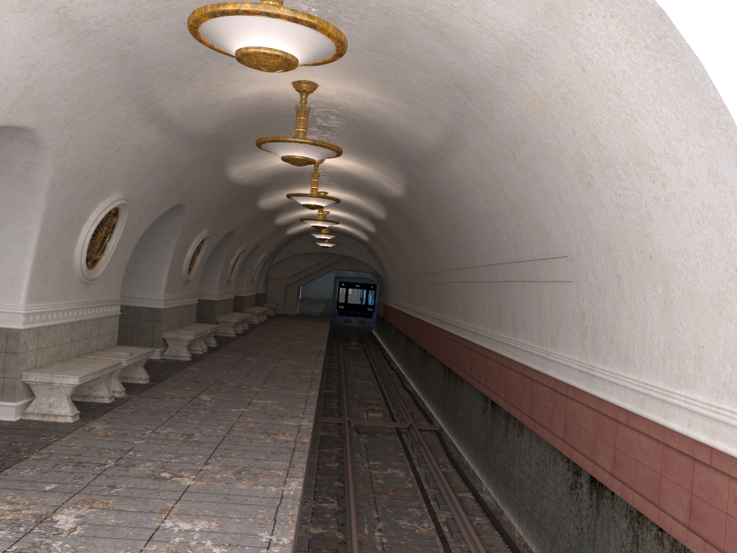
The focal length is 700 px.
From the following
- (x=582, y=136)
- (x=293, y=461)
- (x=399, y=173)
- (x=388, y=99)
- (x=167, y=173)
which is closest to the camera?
(x=582, y=136)

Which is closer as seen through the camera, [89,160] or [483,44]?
[483,44]

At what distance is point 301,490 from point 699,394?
10.5 feet

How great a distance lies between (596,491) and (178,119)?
20.2 feet

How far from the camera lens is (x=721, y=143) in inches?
141

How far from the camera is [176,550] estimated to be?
14.4 ft

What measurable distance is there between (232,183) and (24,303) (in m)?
6.36

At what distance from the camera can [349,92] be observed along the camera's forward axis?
819 cm

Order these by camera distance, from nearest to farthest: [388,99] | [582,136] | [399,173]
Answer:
[582,136]
[388,99]
[399,173]

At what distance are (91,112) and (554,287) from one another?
16.0 ft

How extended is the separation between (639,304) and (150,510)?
3863 mm

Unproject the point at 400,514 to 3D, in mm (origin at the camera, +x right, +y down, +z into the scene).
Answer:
(405, 3050, 8930)

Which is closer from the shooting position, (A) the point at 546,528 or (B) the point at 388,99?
(A) the point at 546,528

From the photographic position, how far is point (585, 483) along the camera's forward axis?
6.32 meters

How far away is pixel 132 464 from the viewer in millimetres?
6193

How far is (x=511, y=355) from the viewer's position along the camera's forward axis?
8.88 meters

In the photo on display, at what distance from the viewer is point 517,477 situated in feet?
28.0

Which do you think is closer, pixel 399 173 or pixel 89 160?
pixel 89 160

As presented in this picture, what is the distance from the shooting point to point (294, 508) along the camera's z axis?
5349 mm

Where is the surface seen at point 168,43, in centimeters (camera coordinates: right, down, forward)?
(-179, -208, 630)

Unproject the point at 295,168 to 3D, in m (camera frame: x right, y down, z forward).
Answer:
(-1.45, -2.17, 14.07)

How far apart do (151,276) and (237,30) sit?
10001mm

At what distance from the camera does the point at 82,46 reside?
562cm
